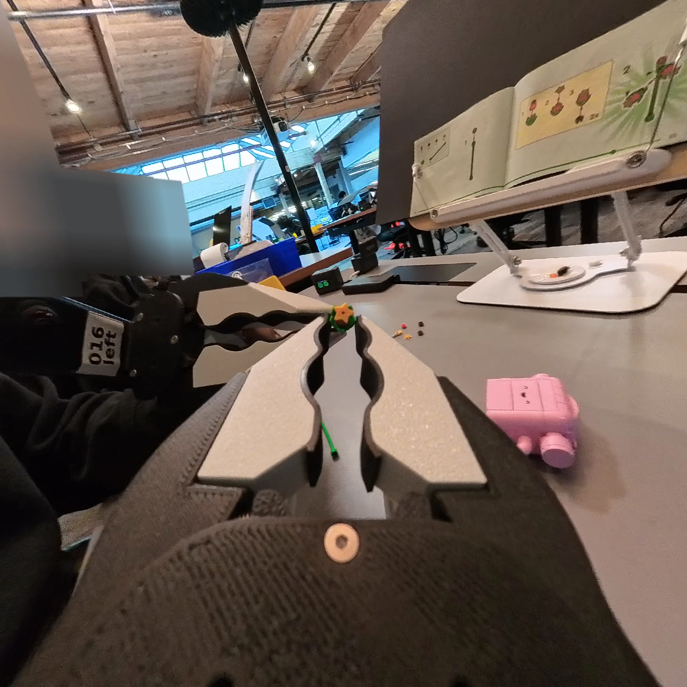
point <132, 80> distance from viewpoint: 156.9 inches
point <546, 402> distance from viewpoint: 7.3 inches
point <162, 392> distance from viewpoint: 7.4 inches
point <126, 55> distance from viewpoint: 140.1 inches
